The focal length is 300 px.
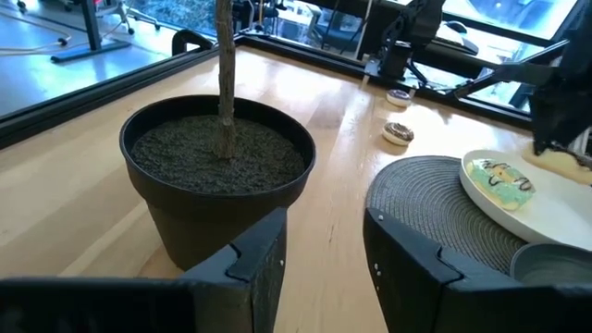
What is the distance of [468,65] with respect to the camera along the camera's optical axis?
2.890ft

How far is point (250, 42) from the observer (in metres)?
0.737

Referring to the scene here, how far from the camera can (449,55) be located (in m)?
0.876

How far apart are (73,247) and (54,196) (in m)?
0.061

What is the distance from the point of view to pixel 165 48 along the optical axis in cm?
299.0

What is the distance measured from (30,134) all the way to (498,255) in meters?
0.485

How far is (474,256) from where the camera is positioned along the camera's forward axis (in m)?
0.289

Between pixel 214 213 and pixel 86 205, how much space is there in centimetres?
15.6

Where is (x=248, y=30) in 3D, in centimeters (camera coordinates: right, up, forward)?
(-13.2, 36.5, 78.2)

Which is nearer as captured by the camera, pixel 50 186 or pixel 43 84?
pixel 50 186

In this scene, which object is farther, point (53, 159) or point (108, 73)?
point (108, 73)

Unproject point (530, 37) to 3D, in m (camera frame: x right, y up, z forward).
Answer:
(2.327, 1.331, 2.972)

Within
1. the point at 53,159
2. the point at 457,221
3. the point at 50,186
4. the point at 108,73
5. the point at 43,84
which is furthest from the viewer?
the point at 108,73

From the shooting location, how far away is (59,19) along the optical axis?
298.7 centimetres

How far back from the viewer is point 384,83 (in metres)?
0.693

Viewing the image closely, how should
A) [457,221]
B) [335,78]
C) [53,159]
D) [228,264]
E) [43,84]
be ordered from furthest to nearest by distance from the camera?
[43,84]
[335,78]
[457,221]
[53,159]
[228,264]

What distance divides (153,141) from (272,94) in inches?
13.18

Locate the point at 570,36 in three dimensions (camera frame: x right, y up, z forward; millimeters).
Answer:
(326, 160, 356)

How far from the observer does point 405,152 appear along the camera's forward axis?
44.7cm

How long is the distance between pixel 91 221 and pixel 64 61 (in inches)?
115.47

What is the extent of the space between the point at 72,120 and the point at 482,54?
3.450ft

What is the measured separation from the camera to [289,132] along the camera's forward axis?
23.4 centimetres

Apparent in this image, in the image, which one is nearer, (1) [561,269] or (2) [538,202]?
(1) [561,269]
